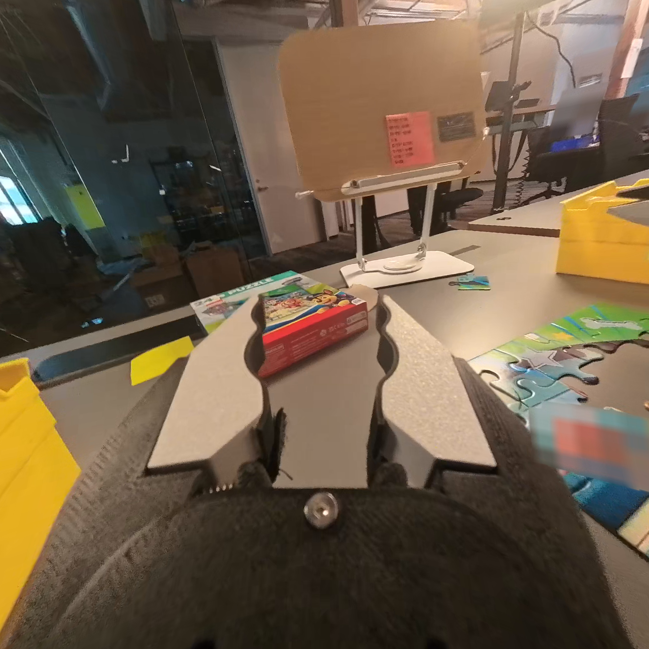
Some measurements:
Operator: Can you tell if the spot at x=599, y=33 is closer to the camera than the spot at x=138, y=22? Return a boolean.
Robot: false
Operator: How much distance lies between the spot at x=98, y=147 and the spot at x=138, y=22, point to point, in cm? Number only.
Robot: 150
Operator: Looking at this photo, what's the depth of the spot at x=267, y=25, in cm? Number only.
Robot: 308
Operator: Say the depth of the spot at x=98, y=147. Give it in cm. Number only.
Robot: 360
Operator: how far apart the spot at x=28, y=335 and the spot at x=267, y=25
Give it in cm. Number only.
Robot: 418
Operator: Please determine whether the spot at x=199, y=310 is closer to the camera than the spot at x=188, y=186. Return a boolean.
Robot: true
